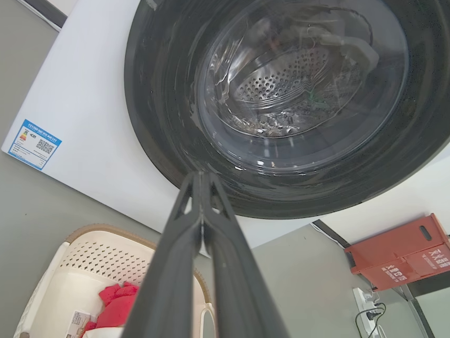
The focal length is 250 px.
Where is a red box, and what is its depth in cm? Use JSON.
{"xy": [409, 253], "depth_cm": 108.9}
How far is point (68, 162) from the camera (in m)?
0.474
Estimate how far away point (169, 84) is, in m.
0.352
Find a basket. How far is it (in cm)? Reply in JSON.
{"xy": [102, 257], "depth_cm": 44.1}
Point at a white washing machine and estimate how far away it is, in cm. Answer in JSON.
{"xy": [328, 80], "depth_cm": 38.7}
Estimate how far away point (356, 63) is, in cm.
36.0
